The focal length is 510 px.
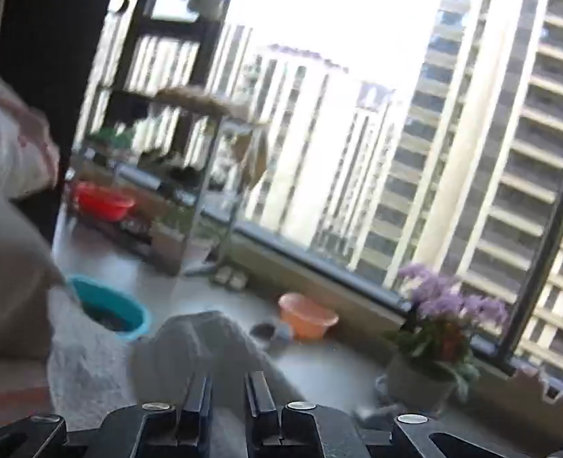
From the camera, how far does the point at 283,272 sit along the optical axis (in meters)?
2.342

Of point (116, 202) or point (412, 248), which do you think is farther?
point (116, 202)

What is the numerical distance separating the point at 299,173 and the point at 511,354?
130.8cm

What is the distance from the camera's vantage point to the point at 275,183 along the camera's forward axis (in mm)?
2565

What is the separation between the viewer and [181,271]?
89.76 inches

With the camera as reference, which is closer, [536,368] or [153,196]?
[536,368]

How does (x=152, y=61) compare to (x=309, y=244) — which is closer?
(x=309, y=244)

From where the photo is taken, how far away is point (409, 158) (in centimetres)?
225.3

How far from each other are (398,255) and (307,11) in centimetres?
129.3

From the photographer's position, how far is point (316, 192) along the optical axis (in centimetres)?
247.2

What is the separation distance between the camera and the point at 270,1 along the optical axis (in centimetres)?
253.0

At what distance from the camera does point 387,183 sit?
2.307 meters

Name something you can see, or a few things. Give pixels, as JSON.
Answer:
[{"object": "white cloth", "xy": [206, 343]}, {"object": "window", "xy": [494, 119]}]

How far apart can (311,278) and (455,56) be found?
1201mm

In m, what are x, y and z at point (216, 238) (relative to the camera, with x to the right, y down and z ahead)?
(-0.320, 0.047, 2.500)

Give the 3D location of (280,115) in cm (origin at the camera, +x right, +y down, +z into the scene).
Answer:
(0.3, -57.6, 254.6)

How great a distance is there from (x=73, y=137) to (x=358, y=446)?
3.542ft

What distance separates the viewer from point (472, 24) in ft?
6.708
